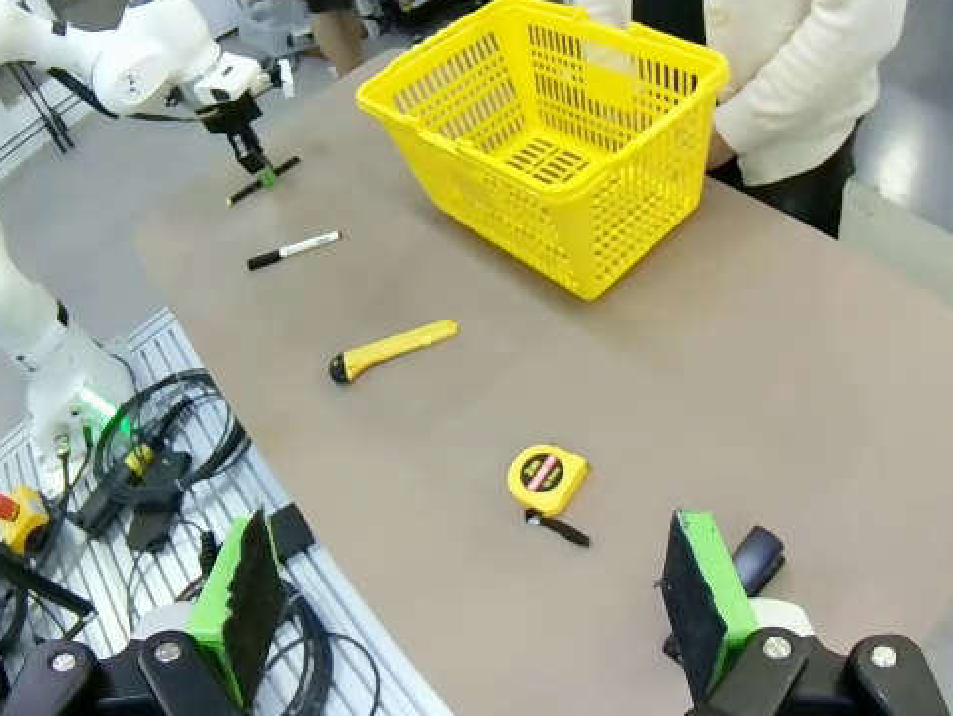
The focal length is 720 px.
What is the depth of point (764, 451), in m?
0.577
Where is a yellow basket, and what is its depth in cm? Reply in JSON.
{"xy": [552, 129], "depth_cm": 93.1}
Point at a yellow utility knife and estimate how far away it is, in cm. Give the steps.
Location: (350, 362)
Edges: (331, 374), (450, 321)
Span in the image = sqrt((450 - 331)**2 + (374 - 321)**2) = 130 px
Real span ~ 14.1 cm
Depth = focal length * real span / span in the image = 720 * 14.1 / 130 = 78.1 cm
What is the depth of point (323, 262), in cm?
91.0
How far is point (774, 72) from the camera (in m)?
0.695
